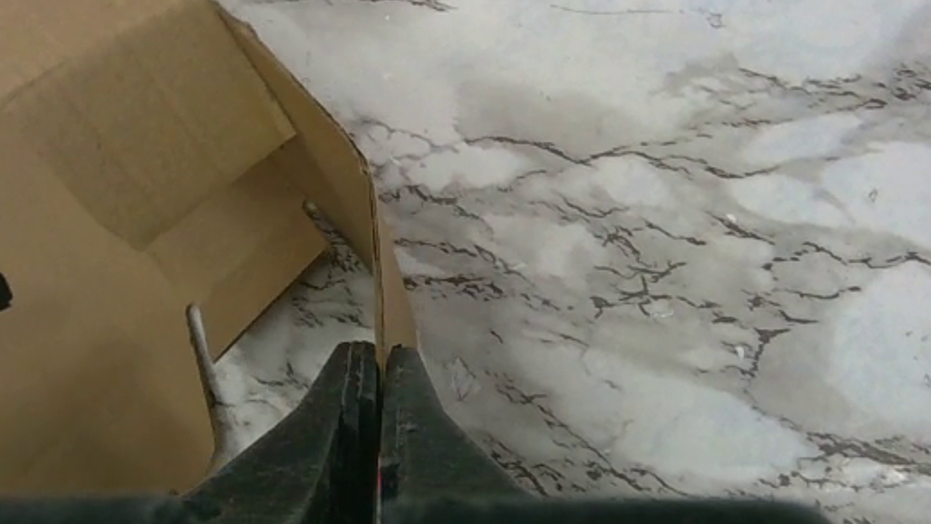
Question: Are my finger tips less than 5 cm off from the box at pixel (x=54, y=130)? (yes/no)
Answer: no

